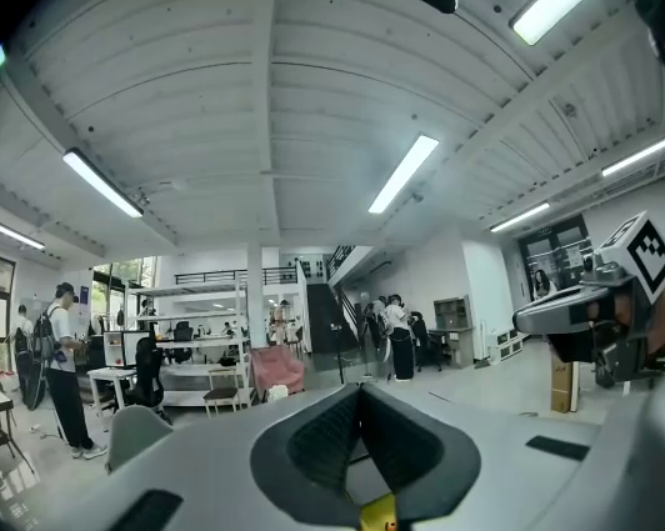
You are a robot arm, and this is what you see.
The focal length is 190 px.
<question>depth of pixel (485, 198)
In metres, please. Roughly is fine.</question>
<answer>Around 2.58 metres</answer>
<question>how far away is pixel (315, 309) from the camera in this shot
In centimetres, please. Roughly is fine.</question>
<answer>Around 520 centimetres</answer>
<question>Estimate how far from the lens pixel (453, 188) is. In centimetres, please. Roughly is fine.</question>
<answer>Around 243 centimetres</answer>
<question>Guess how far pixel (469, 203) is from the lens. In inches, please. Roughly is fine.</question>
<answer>Around 109 inches</answer>
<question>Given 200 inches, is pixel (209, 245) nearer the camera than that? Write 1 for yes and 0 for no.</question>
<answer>1</answer>
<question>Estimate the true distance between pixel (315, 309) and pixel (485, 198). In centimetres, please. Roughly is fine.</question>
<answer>Around 472 centimetres</answer>
